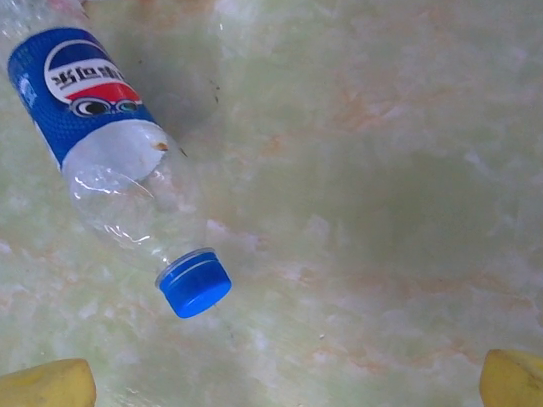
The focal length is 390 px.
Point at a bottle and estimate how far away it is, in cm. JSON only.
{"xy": [134, 190], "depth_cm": 18.1}
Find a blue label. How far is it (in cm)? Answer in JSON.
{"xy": [74, 91], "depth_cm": 19.5}
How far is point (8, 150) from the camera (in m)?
0.27
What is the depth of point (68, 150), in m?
0.19
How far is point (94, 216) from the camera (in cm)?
17.5
